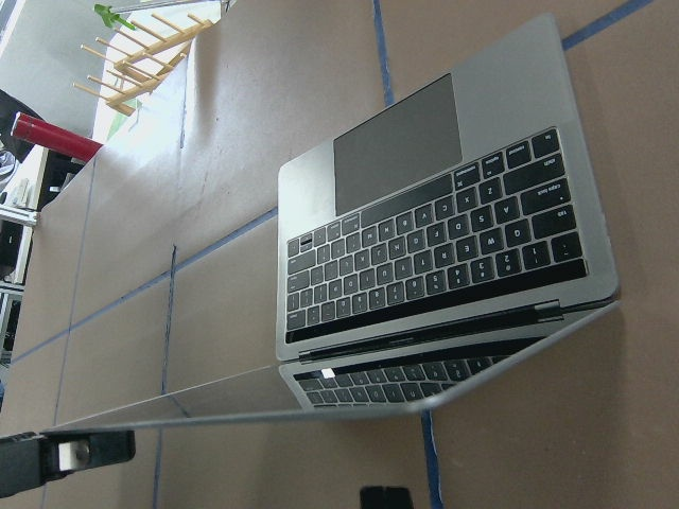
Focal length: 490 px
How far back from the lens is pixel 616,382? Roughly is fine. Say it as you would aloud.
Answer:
Twenty-seven centimetres
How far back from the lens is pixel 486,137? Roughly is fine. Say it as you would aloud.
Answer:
Thirty-six centimetres
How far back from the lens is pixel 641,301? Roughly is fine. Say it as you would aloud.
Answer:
Twenty-seven centimetres
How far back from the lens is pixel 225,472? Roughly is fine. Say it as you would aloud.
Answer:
Fifty centimetres
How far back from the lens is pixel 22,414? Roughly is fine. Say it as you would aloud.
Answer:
One hundred two centimetres
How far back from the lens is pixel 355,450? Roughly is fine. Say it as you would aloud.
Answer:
Thirty-nine centimetres
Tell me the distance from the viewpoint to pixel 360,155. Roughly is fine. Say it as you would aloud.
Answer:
Forty-six centimetres
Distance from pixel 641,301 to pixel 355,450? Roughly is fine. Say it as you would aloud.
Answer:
Twenty-three centimetres
